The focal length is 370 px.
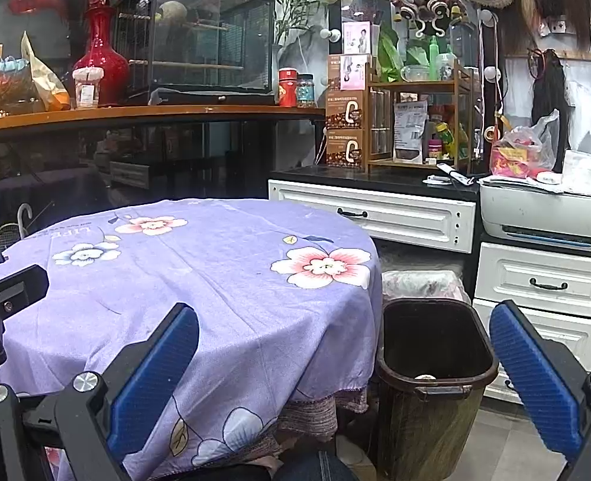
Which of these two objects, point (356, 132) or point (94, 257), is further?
point (356, 132)

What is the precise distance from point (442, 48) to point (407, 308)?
94.6 centimetres

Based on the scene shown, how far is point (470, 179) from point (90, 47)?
141.3 cm

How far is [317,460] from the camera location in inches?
16.08

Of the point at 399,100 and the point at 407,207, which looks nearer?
the point at 407,207

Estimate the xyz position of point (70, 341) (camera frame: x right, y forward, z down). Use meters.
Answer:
(-0.251, 0.335, 0.116)

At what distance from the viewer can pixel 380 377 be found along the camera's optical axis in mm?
560

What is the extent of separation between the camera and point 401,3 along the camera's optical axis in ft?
3.609

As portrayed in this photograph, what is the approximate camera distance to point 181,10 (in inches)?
48.87

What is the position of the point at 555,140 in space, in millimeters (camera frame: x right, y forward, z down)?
(803, 887, -295)

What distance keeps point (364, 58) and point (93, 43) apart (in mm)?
1065

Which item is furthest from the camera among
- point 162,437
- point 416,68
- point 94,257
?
point 416,68

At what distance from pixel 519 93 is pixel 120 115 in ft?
4.385

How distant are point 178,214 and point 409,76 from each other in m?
0.922

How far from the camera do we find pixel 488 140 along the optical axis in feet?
3.682

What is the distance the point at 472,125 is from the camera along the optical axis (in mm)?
1138

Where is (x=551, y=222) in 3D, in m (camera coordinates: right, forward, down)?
(0.639, 0.751, -0.030)

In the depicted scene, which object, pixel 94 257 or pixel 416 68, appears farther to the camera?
pixel 416 68

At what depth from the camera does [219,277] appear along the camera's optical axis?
517 millimetres

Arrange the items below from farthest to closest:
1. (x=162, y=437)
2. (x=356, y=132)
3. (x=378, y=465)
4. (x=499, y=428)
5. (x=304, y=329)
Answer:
1. (x=356, y=132)
2. (x=499, y=428)
3. (x=378, y=465)
4. (x=304, y=329)
5. (x=162, y=437)

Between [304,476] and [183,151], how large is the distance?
7.499ft

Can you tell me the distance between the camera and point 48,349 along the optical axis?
0.315 meters

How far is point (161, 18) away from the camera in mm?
1093
